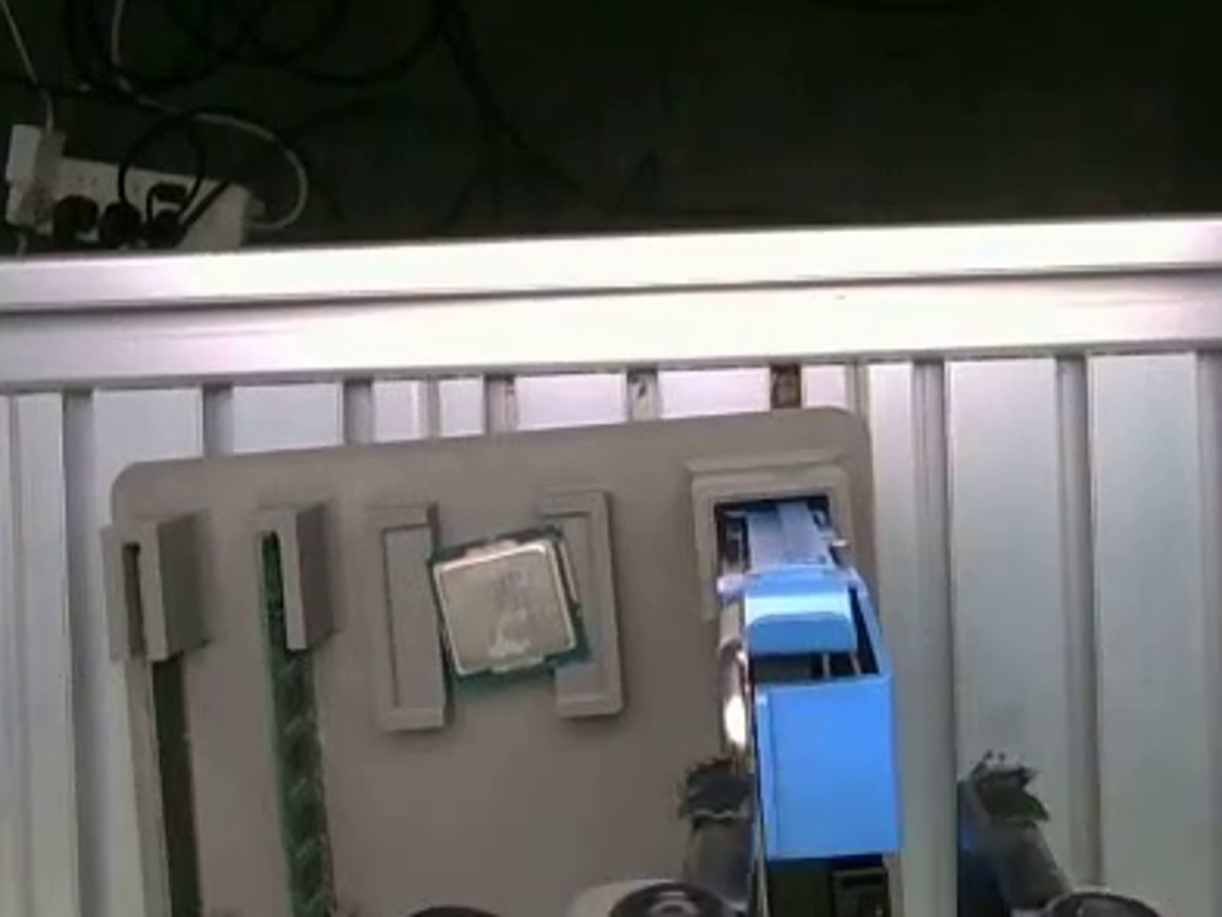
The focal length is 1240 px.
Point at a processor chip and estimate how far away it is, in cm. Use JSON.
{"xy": [506, 603], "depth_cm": 32.1}
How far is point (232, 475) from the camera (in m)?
0.33
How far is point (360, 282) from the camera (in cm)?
34.0
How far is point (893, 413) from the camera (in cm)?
34.1
